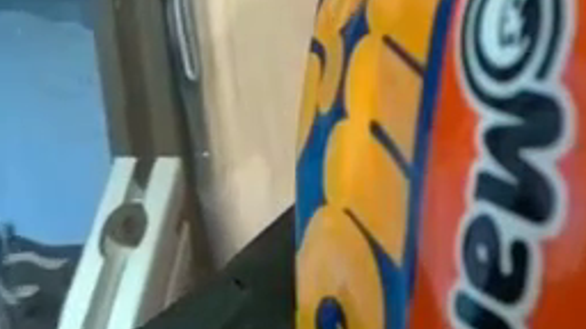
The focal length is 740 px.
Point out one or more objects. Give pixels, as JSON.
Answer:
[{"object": "orange-red packet", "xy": [573, 81]}]

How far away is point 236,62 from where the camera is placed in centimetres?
17.7

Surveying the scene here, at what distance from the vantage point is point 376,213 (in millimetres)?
60

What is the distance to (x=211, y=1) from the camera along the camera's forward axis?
0.17 meters

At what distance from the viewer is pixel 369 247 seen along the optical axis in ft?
0.20

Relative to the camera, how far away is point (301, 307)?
0.07 metres

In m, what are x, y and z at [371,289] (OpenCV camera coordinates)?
(0.006, 0.010, 0.060)

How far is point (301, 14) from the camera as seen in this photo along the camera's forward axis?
16.8 cm

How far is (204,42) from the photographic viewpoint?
0.18 m

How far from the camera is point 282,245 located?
0.08 meters
